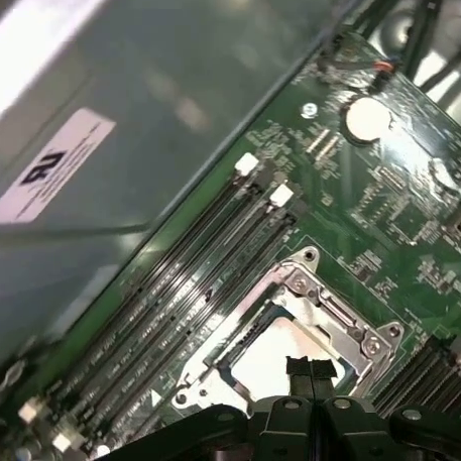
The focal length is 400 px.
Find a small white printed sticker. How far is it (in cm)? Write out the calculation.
Location: (78, 138)
Edge pixels: (4, 223), (98, 114)
Apparent size = sqrt((98 - 4)**2 + (223 - 114)**2) = 144 px
Actual size ~ 3.1 cm
Depth = focal length * actual size / apparent size = 400 * 3.1 / 144 = 8.6 cm
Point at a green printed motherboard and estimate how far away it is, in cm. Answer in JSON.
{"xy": [423, 238], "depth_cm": 19.7}
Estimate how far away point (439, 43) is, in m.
0.21
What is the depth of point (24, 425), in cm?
19.6
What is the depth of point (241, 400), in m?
0.19
